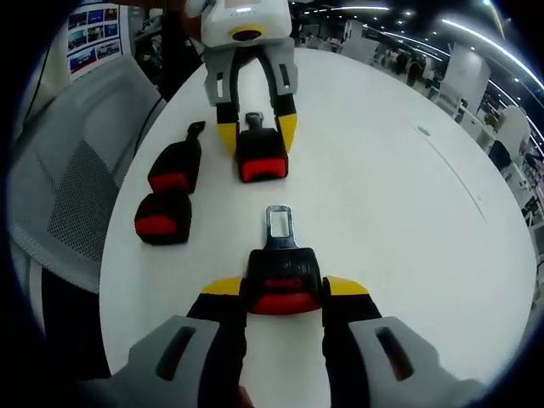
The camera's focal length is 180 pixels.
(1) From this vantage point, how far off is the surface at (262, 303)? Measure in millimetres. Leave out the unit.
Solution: 101
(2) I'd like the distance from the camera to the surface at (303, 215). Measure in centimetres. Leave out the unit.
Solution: 17.3
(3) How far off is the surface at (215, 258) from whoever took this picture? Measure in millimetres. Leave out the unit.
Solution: 142
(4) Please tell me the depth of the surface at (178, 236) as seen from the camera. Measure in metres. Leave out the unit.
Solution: 0.132
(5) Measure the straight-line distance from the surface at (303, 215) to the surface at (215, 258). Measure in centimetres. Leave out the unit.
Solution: 9.1
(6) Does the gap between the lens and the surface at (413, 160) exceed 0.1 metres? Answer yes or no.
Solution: Yes
